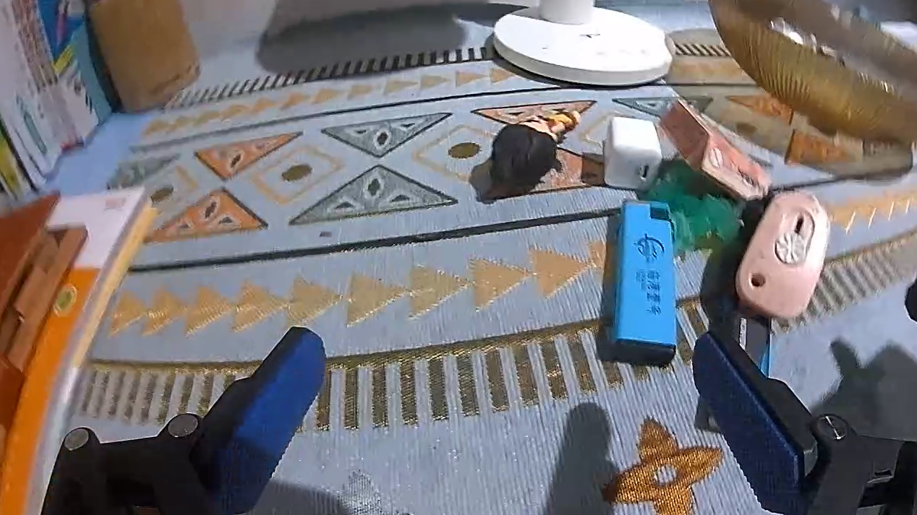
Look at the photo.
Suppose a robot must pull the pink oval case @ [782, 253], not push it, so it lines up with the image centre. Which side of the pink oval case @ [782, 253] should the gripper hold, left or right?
Left
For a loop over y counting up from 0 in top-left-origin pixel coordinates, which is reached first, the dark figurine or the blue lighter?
The dark figurine
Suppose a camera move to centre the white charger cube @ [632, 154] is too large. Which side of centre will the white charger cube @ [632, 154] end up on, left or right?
Left
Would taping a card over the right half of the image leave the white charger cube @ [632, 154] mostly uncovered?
No
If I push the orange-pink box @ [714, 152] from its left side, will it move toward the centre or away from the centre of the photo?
Away from the centre
